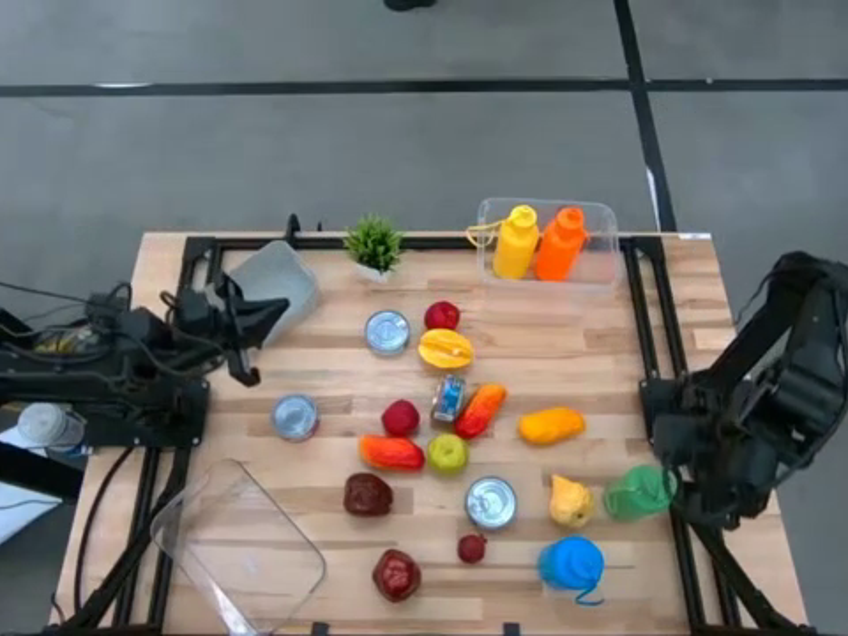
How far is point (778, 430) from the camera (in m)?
0.58
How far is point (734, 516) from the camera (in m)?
0.66
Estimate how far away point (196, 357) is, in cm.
79.1
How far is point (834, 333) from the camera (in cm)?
60.3
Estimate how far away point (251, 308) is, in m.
0.80
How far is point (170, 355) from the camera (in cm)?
78.7
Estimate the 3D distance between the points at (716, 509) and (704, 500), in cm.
1.6
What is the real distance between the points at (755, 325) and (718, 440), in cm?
22.9
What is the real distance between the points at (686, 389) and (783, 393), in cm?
19.6
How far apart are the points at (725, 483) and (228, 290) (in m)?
0.69
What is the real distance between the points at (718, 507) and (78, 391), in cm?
90.6
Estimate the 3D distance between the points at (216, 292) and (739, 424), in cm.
68.5
